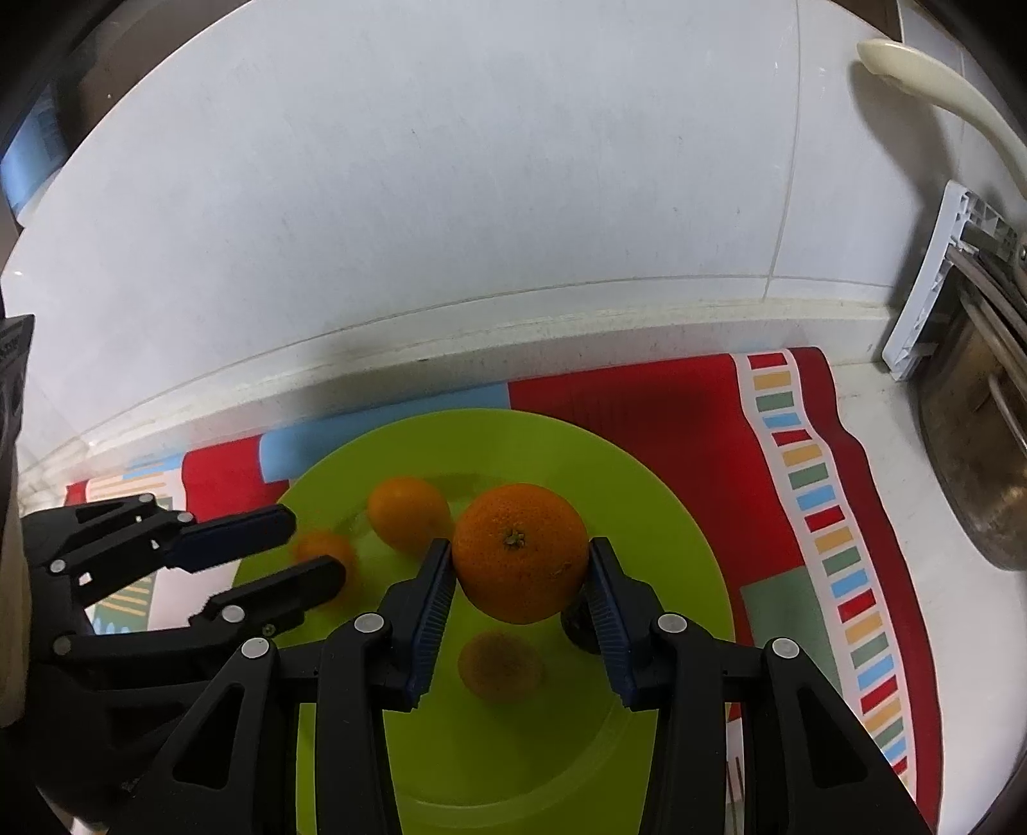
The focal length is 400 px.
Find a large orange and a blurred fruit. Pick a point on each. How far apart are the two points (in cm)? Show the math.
Large orange: at (520, 553), depth ≈ 9.9 cm
Blurred fruit: at (499, 662), depth ≈ 11.8 cm
Offset across the image ≈ 4.6 cm
Depth offset = 11.8 − 9.9 = 1.9 cm
Distance = √(offset across the image² + depth offset²) = √(4.6² + 1.9²) = 5.0 cm
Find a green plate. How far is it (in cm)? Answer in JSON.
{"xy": [668, 514], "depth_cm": 14.9}
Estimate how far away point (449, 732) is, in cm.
12.0
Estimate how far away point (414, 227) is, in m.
0.15
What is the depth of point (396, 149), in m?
0.12
